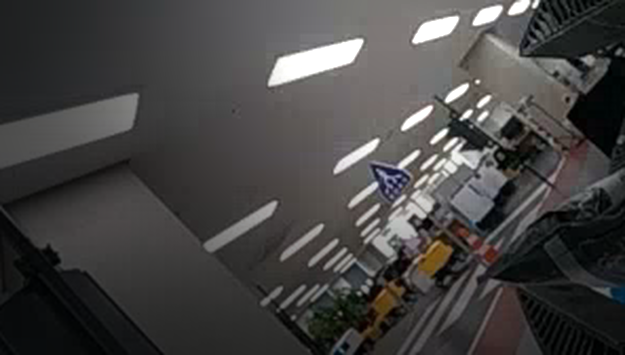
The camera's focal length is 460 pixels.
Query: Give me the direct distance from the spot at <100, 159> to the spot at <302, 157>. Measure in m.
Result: Roughly 2.46 metres in a straight line.
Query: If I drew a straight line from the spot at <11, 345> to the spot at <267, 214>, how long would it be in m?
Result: Approximately 3.98 metres.
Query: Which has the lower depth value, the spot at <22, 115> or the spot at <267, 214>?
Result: The spot at <22, 115> is closer to the camera.
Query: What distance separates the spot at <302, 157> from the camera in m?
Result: It's about 4.95 metres away.
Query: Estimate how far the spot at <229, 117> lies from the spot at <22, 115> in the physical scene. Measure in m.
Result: I'd say 1.45 metres.
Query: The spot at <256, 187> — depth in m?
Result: Looks like 4.69 metres.
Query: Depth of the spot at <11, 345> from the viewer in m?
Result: I'd estimate 1.49 metres.
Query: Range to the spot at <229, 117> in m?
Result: 3.42 metres.
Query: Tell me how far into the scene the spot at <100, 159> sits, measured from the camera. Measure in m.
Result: 2.77 metres, roughly.
